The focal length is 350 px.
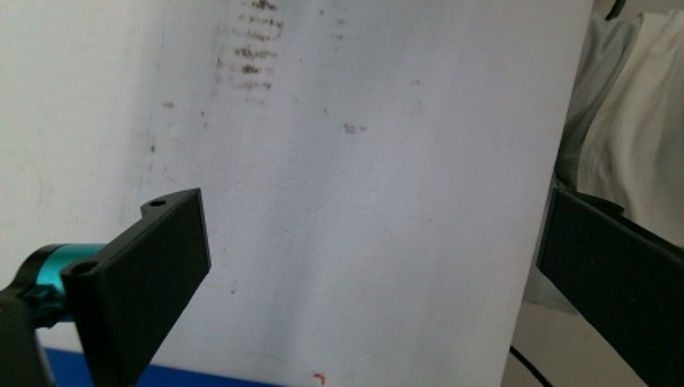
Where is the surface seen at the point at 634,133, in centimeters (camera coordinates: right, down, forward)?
(31.7, -6.6, 37.6)

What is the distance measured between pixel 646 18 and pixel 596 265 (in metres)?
0.486

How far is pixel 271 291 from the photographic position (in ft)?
0.839

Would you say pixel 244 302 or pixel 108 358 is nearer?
pixel 108 358

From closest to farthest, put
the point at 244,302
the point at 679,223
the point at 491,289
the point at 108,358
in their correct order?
the point at 108,358 → the point at 244,302 → the point at 491,289 → the point at 679,223

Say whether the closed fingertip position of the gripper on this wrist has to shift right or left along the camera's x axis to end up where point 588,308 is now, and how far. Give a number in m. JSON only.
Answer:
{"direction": "right", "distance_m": 0.049}

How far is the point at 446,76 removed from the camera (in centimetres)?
25.9

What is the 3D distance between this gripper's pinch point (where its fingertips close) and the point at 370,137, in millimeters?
151

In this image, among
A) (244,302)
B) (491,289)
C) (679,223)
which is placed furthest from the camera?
(679,223)

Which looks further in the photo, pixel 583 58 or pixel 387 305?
pixel 583 58

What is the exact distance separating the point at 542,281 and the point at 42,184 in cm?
47.5

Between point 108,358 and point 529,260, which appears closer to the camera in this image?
point 108,358

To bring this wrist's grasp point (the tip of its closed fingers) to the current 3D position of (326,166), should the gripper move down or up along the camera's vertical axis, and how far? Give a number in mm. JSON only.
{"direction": "up", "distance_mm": 27}

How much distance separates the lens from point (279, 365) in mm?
260

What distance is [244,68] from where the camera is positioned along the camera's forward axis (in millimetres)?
243

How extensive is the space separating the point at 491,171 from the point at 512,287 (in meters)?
0.094

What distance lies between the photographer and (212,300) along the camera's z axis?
0.824ft

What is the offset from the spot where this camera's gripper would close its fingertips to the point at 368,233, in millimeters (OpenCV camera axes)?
(10, 22, 147)

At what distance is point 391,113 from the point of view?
0.256m

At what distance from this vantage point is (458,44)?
0.258m

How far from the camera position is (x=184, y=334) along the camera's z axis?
0.822 feet

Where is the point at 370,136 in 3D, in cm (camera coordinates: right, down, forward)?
(2.0, -4.2, 25.6)

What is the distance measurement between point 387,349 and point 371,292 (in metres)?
0.047

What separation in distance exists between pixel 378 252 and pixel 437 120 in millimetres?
108

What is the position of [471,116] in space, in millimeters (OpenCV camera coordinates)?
(97, -58, 263)

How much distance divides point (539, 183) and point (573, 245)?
20.9 cm

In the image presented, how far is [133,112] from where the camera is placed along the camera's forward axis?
0.237 metres
